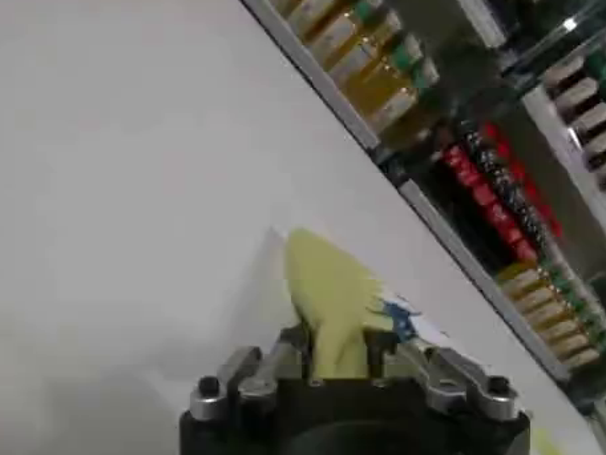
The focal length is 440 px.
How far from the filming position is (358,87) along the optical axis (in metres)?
1.048

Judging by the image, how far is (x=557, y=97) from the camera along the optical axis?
1.044 m

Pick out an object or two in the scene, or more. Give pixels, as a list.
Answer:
- white bench (61, 182)
- lime T-shirt (332, 302)

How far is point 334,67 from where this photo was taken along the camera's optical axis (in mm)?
1024

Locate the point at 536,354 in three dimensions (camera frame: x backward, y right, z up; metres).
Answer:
(-1.327, 0.721, -0.393)

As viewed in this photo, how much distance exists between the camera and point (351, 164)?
19.45 inches

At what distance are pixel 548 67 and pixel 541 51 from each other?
0.122 feet

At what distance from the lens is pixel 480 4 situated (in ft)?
3.041

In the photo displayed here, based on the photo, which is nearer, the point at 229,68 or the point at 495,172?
the point at 229,68

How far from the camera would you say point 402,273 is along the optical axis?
16.56 inches

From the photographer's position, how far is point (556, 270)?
48.16 inches

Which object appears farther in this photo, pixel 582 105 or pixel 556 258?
pixel 556 258

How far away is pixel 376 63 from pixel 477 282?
658mm

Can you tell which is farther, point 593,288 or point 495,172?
point 593,288

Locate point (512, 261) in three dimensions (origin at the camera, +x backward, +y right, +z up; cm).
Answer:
(-123.6, 59.9, -9.7)

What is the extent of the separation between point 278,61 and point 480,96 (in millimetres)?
598

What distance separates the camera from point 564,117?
106.7cm

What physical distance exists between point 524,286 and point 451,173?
0.422 metres
